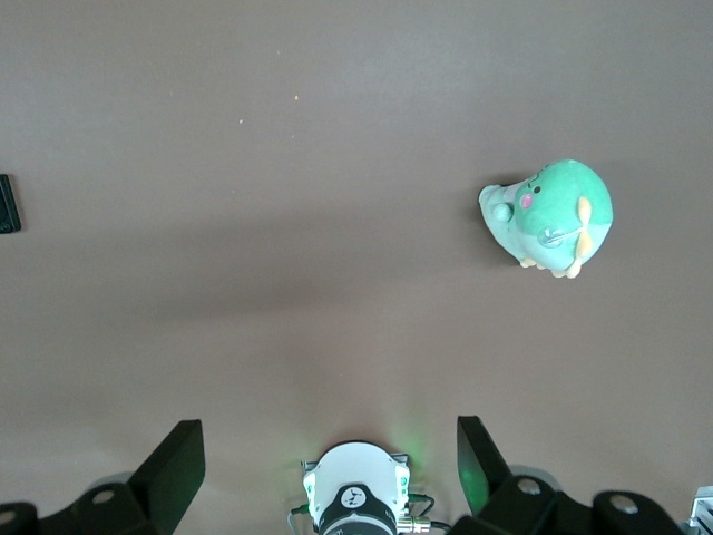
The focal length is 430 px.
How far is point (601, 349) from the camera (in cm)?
70.7
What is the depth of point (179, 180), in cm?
61.2
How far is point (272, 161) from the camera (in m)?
0.61
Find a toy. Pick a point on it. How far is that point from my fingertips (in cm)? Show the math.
Where the fingertips would meet: at (330, 426), depth ≈ 16.4 cm
Toy: at (550, 220), depth ≈ 46.7 cm
Forward = object depth − fingertip depth = 46.7 − 16.4 = 30.3 cm
Right of the fingertips ≈ 21.9 cm
Down from the fingertips ≈ -11.3 cm
Distance = √(forward² + right² + down²) = √(30.3² + 21.9² + (-11.3)²) = 39.1 cm
